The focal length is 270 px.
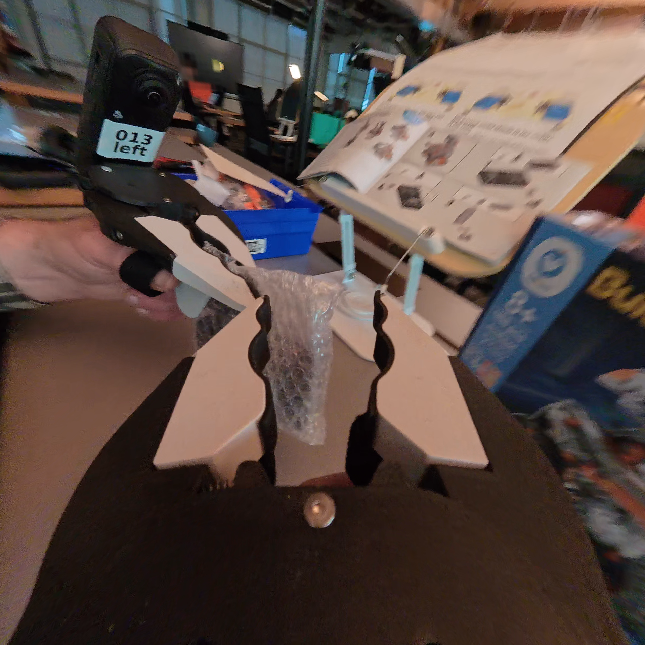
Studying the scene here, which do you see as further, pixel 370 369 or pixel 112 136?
pixel 370 369

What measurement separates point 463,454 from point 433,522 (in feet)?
0.067

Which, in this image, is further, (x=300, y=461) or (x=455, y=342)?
(x=455, y=342)

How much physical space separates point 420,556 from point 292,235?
0.551 metres

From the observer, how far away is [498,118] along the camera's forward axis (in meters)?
0.314

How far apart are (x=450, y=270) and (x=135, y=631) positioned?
1.009 feet

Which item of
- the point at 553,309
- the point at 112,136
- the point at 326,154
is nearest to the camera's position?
the point at 112,136

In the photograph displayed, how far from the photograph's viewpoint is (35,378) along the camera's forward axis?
264mm

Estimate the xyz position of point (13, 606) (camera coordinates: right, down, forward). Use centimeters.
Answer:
(-17.7, 16.3, 15.5)

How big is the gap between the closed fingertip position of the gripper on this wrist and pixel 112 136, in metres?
0.182

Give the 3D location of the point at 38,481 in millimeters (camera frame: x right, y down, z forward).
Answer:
(-213, 119, 203)

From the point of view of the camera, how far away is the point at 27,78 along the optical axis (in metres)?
1.382

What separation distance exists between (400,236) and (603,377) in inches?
8.51

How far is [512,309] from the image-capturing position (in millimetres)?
253

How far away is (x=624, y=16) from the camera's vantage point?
13.191 ft

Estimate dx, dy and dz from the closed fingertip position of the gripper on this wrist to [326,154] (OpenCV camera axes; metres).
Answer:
(0.006, -0.248, 0.272)

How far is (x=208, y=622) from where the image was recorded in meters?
0.038

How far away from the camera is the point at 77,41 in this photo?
16.174 ft

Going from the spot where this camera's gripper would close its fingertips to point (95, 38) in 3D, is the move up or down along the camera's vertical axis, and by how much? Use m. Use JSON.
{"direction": "up", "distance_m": 0.141}

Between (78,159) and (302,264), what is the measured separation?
1.281 ft

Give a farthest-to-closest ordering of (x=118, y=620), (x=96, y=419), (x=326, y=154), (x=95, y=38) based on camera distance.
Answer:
(x=326, y=154) → (x=96, y=419) → (x=95, y=38) → (x=118, y=620)

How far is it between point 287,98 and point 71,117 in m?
2.183

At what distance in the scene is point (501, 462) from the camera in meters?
0.061

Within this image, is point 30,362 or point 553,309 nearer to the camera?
point 553,309

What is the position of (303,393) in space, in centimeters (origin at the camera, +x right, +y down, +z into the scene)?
(-1.2, 4.6, 17.6)

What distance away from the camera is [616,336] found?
0.177 metres

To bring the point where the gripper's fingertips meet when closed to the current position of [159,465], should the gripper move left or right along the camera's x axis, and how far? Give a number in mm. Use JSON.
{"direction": "left", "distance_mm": 37}
